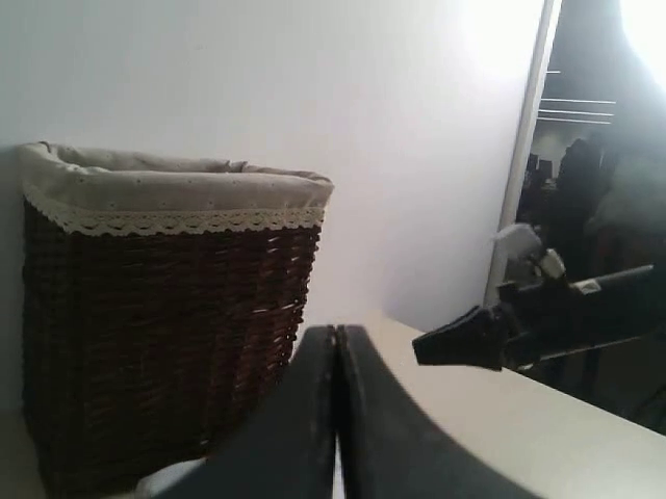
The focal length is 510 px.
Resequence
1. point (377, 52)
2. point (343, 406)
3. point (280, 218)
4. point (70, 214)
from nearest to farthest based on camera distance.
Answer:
point (343, 406)
point (70, 214)
point (280, 218)
point (377, 52)

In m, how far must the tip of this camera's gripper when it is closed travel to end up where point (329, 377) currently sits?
0.028

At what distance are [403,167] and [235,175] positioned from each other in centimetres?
69.2

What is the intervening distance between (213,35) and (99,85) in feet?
0.617

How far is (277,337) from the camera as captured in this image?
0.646m

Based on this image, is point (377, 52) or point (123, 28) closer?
point (123, 28)

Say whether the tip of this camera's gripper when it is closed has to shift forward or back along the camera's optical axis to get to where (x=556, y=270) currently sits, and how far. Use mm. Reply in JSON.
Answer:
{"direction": "forward", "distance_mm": 343}

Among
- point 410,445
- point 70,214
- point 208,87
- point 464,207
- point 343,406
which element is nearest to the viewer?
point 410,445

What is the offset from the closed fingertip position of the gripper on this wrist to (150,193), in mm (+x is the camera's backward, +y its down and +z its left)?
(-366, -63, 172)

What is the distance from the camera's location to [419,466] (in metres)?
0.065

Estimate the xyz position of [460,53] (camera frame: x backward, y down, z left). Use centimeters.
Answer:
(-122.3, -41.1, -30.7)

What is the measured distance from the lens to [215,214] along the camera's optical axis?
0.531 m

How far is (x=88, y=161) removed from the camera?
2.153 ft

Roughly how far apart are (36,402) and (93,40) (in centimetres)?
44.5

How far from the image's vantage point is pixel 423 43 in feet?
3.660

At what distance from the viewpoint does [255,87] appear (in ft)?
2.749

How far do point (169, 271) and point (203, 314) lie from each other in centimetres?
6.9

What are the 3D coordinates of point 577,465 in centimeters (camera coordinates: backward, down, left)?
(-73.4, 33.9, -34.9)

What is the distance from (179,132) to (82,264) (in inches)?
12.95

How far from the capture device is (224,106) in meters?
0.804

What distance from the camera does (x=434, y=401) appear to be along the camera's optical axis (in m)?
0.867

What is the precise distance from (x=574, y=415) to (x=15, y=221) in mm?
903

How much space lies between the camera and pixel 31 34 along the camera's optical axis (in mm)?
601

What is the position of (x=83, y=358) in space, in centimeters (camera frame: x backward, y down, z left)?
(-50.5, 12.9, 24.1)

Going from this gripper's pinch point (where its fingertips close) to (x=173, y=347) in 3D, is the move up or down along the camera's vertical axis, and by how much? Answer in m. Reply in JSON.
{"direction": "down", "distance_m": 0.100}

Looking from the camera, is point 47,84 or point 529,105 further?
point 529,105

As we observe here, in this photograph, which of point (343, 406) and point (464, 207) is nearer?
point (343, 406)
